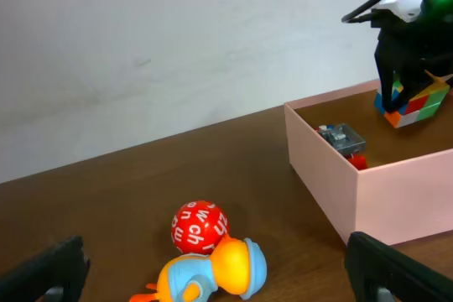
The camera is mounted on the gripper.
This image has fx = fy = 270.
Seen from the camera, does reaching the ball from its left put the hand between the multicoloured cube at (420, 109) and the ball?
No
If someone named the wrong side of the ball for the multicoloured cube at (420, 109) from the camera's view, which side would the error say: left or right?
Left
